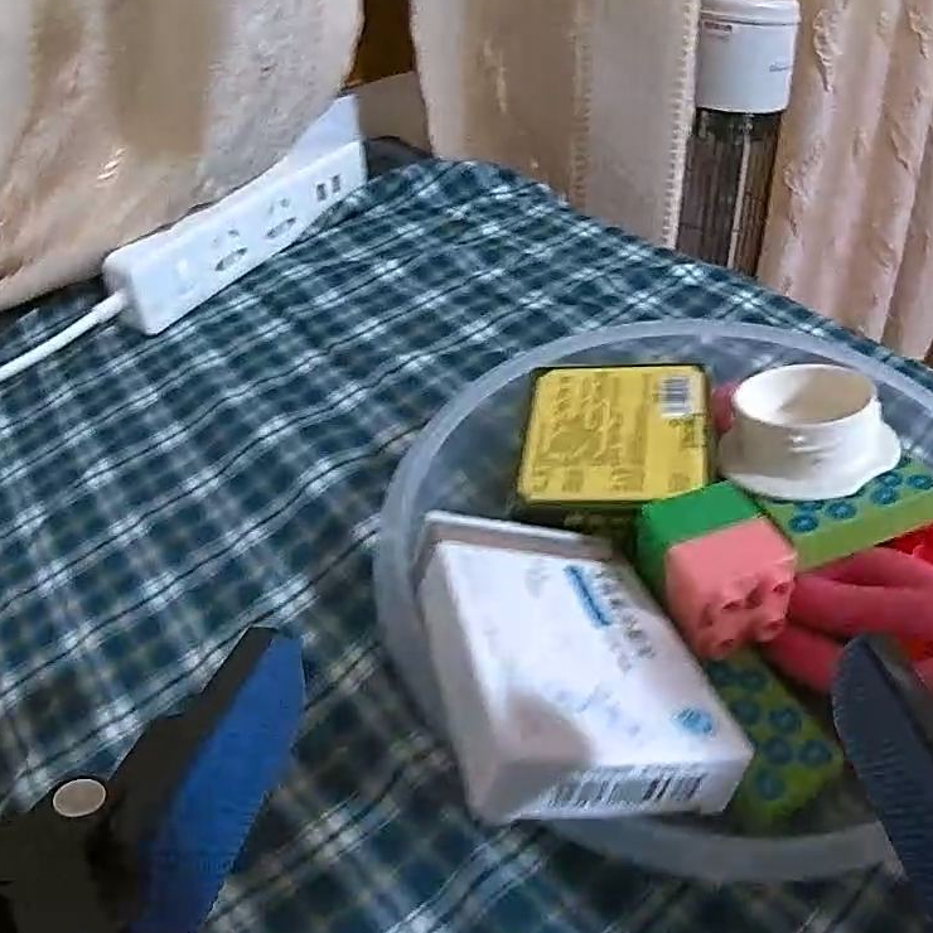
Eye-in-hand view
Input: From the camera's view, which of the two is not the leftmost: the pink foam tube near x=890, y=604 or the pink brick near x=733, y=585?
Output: The pink foam tube.
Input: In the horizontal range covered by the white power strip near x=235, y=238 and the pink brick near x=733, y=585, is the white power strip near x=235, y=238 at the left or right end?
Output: Left.
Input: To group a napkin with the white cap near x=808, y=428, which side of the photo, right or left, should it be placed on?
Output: Right.
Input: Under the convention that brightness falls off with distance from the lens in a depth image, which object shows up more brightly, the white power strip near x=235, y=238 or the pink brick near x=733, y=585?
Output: The pink brick.
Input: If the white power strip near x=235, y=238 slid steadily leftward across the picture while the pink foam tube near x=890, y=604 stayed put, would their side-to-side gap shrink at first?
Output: No.
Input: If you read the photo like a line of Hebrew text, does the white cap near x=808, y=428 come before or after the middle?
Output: Before.
